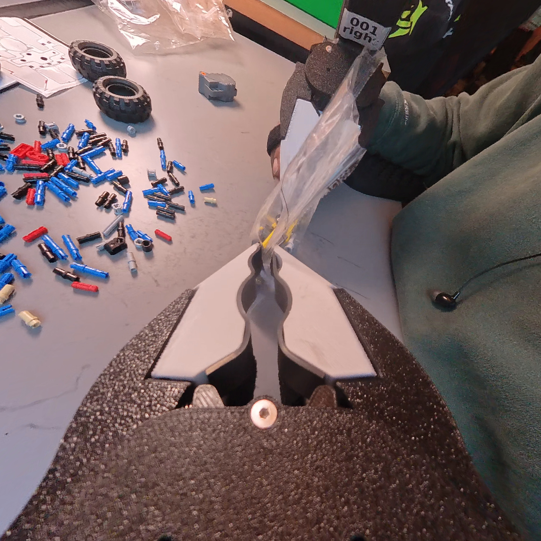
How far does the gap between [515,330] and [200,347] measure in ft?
0.721

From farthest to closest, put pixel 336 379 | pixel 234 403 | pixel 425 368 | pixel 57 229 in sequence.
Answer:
pixel 425 368
pixel 57 229
pixel 234 403
pixel 336 379

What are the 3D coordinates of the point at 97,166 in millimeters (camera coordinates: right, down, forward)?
(-168, -101, 221)

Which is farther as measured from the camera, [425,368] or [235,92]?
[235,92]

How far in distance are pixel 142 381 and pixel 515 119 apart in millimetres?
444

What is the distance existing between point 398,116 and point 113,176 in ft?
1.141

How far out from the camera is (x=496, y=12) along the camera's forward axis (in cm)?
67.4

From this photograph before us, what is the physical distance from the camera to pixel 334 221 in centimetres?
29.3

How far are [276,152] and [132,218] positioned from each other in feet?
0.526

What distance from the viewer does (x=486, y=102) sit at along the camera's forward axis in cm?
30.6

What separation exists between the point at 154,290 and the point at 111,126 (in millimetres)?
210

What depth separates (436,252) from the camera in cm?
23.3

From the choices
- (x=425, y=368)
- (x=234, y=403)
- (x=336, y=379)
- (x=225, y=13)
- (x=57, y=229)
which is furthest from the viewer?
(x=225, y=13)

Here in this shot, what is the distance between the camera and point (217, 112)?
0.334m

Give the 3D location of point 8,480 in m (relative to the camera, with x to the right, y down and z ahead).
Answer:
(-0.129, 0.103, 0.112)

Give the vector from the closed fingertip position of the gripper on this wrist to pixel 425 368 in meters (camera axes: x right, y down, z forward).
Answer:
(0.141, 0.104, 0.053)

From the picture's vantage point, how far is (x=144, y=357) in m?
0.069

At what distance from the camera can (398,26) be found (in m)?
0.642

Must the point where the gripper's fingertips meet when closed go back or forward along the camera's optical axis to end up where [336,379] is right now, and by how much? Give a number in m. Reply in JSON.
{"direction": "back", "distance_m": 0.089}

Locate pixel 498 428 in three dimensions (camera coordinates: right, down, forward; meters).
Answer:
(0.158, 0.110, 0.158)

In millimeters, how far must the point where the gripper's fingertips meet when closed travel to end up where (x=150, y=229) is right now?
123

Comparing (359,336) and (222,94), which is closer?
(359,336)

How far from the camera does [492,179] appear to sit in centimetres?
21.9

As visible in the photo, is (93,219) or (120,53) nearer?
(93,219)

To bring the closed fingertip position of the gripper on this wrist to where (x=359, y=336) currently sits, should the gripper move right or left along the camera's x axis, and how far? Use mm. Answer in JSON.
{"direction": "right", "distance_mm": 30}

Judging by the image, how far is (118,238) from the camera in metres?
0.184

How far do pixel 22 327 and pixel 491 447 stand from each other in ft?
1.071
